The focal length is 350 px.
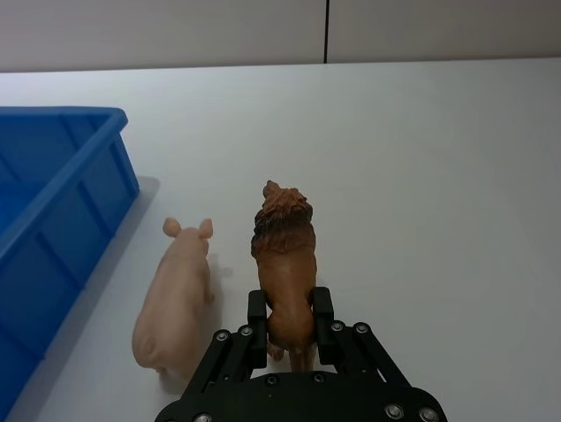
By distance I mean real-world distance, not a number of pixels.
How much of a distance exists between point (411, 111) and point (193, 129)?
254 mm

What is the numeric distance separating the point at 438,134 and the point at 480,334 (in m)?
0.234

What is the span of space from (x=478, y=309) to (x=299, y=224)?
0.138 metres

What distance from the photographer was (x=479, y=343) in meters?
0.203

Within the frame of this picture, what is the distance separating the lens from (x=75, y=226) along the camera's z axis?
0.735 ft

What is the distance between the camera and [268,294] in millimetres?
165

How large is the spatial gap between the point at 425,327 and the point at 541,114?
336mm

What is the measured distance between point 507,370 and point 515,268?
8.1cm

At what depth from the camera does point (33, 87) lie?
482 mm

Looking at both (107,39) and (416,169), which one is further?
(107,39)

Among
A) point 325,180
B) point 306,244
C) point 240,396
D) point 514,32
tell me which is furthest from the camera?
point 514,32

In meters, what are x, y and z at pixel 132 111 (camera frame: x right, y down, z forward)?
(-0.182, -0.122, 0.426)

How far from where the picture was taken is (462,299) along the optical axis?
225mm

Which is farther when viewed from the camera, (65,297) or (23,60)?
(23,60)

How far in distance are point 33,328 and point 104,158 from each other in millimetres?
120

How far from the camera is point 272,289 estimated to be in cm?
16.4

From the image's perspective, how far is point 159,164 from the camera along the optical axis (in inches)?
13.64

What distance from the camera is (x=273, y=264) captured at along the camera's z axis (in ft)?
0.547

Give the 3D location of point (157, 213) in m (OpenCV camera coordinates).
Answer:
(-0.104, 0.002, 0.293)

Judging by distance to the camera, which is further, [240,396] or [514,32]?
[514,32]

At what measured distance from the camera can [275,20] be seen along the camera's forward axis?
480 millimetres

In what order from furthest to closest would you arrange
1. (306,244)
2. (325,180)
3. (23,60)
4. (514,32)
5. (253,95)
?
(23,60) > (514,32) > (253,95) > (325,180) > (306,244)

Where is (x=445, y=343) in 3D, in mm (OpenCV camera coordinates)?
(97, 78, 203)
